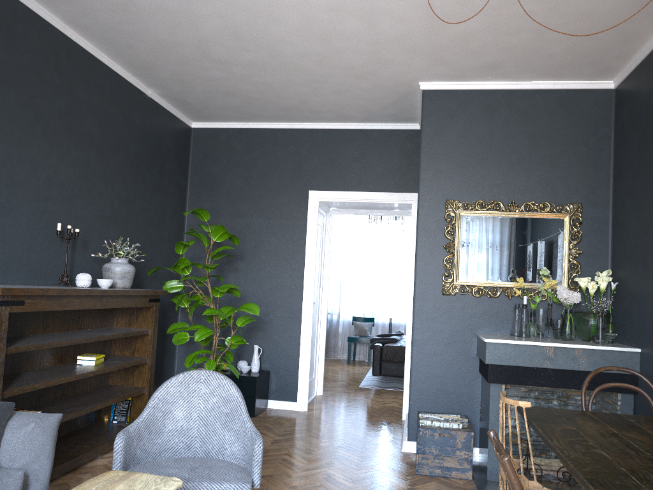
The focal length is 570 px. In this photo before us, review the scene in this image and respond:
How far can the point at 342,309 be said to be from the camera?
10390 millimetres

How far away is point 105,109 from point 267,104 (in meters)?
1.55

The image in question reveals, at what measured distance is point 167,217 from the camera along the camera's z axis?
5.73 m

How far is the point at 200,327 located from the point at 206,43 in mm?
2339

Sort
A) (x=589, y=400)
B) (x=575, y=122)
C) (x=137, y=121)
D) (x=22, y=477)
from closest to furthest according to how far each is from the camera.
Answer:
(x=22, y=477)
(x=589, y=400)
(x=575, y=122)
(x=137, y=121)

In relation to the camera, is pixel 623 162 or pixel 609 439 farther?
pixel 623 162

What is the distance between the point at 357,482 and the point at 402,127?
3.57 meters

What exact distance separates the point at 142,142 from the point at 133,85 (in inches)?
19.9

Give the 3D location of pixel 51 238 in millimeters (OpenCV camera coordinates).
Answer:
(-1917, -110, 3949)

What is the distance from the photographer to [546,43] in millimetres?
3857

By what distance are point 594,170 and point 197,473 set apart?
12.1 feet

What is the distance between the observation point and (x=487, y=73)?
442cm

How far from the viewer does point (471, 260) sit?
4.52m

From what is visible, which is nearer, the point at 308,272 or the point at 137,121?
the point at 137,121

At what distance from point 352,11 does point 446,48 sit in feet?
2.72

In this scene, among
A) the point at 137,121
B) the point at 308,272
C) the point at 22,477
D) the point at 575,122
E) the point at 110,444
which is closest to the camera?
the point at 22,477

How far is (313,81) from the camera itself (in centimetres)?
478

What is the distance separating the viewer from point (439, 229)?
4599mm

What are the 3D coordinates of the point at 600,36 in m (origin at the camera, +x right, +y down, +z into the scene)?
(1.80, -1.43, 3.71)

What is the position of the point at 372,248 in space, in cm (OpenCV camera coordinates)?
(85, -10, 1039)

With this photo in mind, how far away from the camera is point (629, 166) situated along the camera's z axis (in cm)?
407

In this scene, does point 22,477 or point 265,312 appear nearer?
point 22,477

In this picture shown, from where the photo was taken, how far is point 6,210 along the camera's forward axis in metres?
3.50
